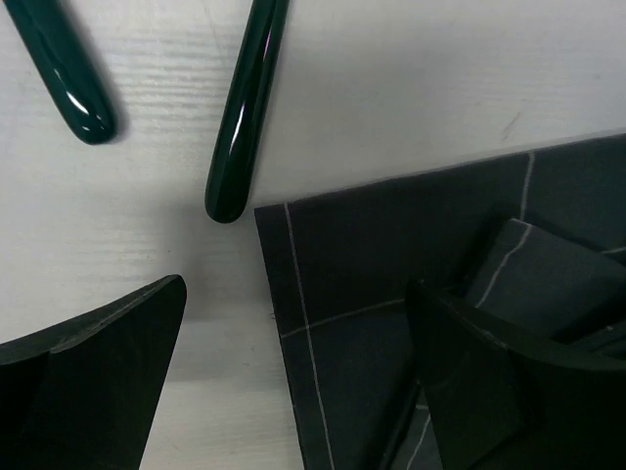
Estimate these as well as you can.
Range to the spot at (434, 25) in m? Maybe 0.132 m.
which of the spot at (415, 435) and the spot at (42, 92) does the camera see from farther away The spot at (415, 435) is farther.
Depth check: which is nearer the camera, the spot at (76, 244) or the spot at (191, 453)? Closer: the spot at (76, 244)
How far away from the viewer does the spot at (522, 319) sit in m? Approximately 0.168 m.
